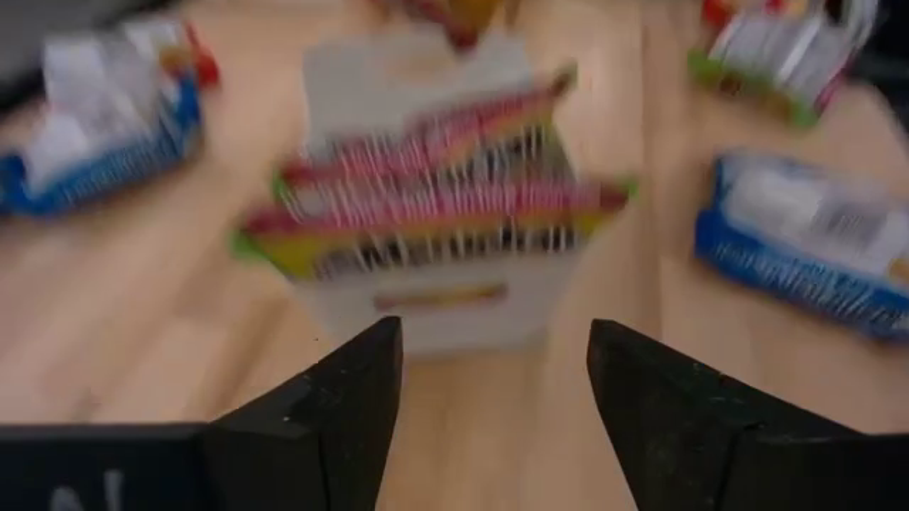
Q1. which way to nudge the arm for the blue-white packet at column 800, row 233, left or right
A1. Right.

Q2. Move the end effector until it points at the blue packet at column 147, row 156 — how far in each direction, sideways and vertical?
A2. Left: 22.7 centimetres, then up: 1.5 centimetres.

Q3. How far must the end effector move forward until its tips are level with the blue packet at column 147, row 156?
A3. 22.4 centimetres.

